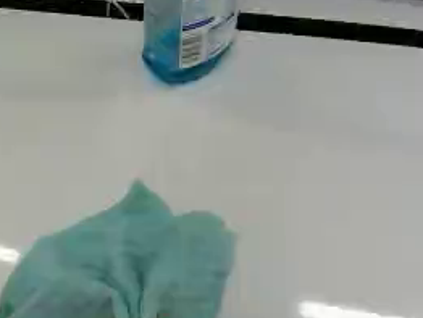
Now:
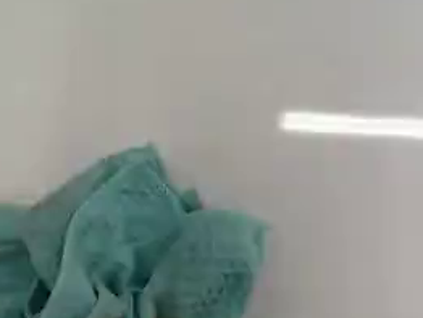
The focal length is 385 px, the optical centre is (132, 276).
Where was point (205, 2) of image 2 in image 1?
[294, 276]
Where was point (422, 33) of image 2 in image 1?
out of view
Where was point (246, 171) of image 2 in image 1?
out of view
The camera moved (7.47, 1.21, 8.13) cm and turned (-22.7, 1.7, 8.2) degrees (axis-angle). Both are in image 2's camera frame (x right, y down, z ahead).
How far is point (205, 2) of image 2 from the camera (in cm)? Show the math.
In image 1: (294, 276)
Lens distortion: small
Corrected for the turn = (294, 276) rotated by (22.7, -1.7, -8.2) degrees = (282, 91)
Disparity in y = 91 - 2 = 89 px
Pixels from centre = 91 - 276 = -185 px
Depth = (focal length * move down - pixels from centre * move ahead) / disparity = (385 * 1.21 - (-185) * 8.13) / 89 = (465.85 - (-1504.05)) / 89 = 1969.9 / 89 = 22.1 cm
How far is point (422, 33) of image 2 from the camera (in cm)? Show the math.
In image 1: out of view, so can't triangulate
Estimated depth ~ 21.1 cm
